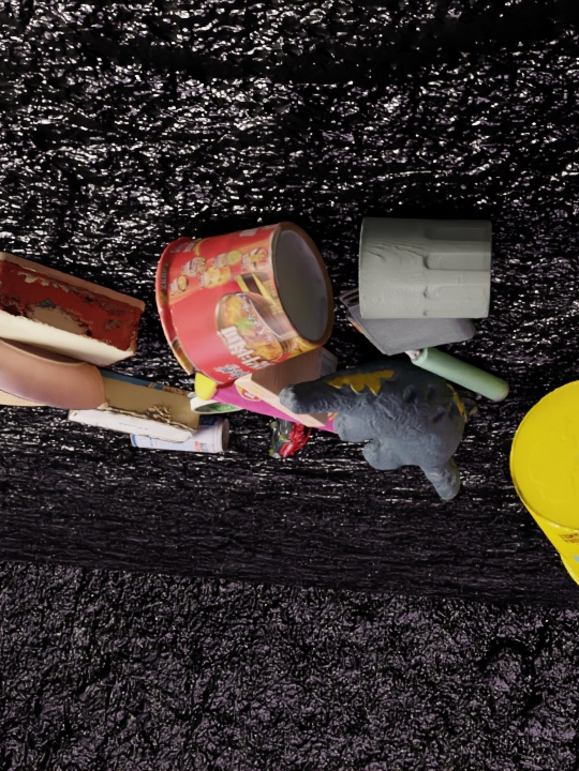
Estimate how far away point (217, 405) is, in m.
1.279
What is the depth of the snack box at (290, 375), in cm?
106.5
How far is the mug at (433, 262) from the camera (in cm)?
82.0
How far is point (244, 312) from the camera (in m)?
0.794
